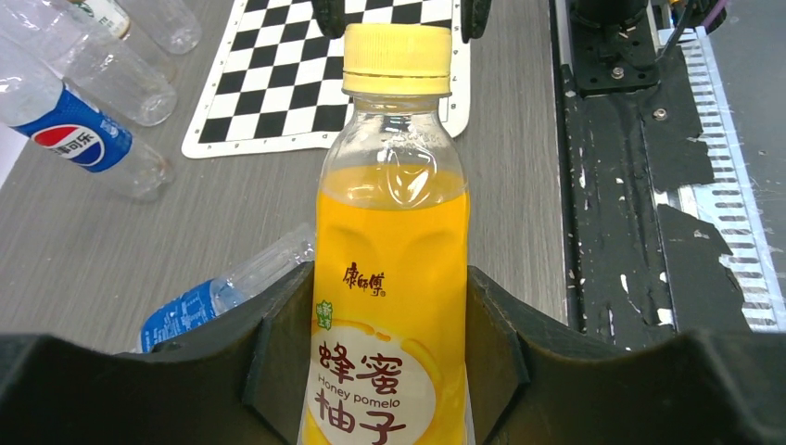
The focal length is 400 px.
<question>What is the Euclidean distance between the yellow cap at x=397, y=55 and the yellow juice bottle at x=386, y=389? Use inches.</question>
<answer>My estimate is 3.7in.</answer>
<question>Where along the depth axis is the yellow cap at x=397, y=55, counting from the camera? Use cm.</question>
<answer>10.2cm.</answer>
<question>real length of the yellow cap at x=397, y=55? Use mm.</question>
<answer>It's about 29mm long.</answer>
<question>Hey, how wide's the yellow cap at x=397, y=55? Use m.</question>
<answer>0.017m or so.</answer>
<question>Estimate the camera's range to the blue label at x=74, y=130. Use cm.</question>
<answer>The blue label at x=74, y=130 sits about 35.7cm away.</answer>
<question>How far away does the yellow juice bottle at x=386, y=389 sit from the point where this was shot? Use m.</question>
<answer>Roughly 0.120m.</answer>
